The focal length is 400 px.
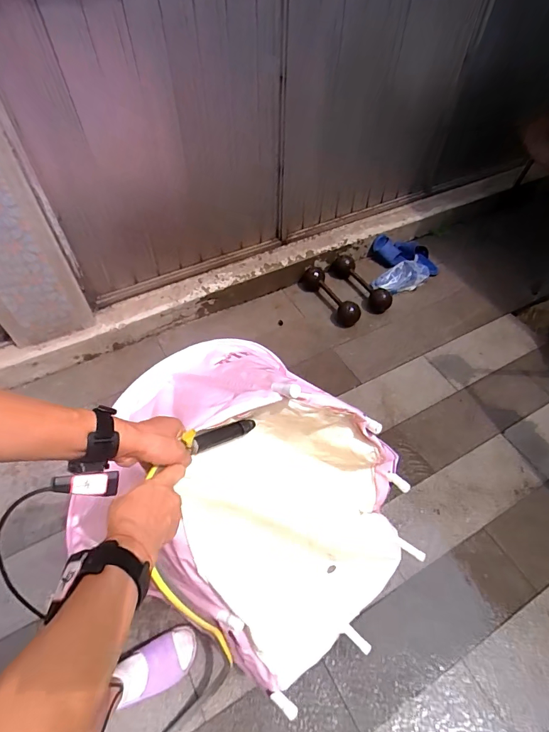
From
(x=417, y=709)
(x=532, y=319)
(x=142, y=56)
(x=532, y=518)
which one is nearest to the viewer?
(x=417, y=709)

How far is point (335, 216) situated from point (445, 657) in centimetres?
167.4

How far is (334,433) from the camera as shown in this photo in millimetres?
835

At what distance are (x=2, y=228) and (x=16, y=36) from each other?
45.0 cm

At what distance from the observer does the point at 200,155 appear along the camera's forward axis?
123.1 centimetres

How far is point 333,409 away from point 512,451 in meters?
0.955

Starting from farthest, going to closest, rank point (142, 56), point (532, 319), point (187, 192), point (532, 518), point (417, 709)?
point (532, 319), point (187, 192), point (532, 518), point (142, 56), point (417, 709)

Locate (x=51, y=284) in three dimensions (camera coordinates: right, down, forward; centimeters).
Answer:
(-73.2, -26.9, 131.2)

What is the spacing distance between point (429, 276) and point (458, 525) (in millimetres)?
1129

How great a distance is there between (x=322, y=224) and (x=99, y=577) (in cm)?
178.0

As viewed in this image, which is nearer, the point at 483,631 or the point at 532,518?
the point at 483,631

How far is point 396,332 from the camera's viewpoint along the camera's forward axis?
1.669 m

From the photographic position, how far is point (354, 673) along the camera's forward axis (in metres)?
0.969

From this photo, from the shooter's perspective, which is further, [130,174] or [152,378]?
[130,174]

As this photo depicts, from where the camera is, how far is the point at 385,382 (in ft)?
4.927

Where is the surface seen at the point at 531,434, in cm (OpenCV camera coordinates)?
(89.8, 23.8, 139.8)

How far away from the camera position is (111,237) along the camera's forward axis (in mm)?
1411

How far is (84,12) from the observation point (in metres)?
0.921

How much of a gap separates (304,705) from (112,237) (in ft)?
4.862

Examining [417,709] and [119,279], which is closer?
[417,709]

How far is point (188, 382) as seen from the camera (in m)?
0.955

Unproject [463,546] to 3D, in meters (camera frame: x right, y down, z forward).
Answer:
(0.548, 0.524, 1.162)

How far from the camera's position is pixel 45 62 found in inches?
38.41
